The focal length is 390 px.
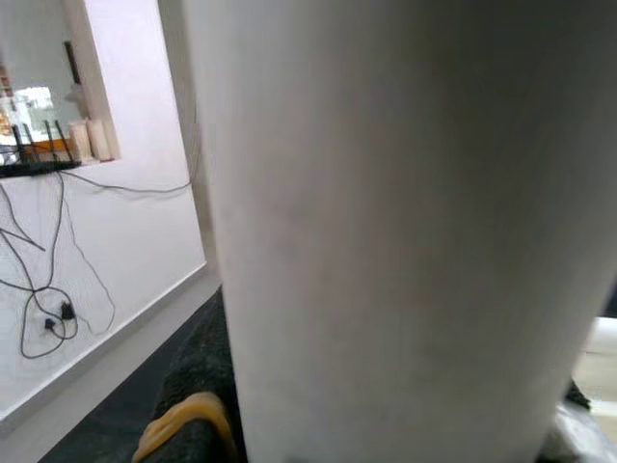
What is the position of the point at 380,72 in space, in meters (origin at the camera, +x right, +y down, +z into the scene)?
(0.008, -0.017, 0.042)

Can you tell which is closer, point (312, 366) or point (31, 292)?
point (312, 366)

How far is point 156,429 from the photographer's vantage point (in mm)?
63

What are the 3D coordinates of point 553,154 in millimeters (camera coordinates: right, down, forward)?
(27, -8, 43)

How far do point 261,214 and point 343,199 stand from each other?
1.2 cm

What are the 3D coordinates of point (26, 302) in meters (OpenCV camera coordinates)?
(-0.929, 0.245, 1.277)

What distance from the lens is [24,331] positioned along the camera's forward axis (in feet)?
4.196

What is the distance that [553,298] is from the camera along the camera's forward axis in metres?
0.051

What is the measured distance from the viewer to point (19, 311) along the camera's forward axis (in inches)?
49.52

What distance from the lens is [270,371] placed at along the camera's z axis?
6.0 cm

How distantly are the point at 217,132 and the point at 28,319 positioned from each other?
1.570 meters

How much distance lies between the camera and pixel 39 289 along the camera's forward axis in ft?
4.315

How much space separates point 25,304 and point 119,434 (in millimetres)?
1239

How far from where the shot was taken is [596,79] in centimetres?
4.1

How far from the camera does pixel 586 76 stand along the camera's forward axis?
41 mm

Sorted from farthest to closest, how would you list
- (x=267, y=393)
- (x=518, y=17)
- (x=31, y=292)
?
(x=31, y=292) > (x=267, y=393) > (x=518, y=17)

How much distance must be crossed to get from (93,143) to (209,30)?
1.776 meters

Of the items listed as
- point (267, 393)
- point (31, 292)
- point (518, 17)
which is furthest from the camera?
point (31, 292)

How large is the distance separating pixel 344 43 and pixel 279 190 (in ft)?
0.062

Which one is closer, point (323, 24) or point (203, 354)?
point (323, 24)

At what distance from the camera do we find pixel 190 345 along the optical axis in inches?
2.92

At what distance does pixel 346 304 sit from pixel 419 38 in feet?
0.106

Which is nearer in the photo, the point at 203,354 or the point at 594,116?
the point at 594,116
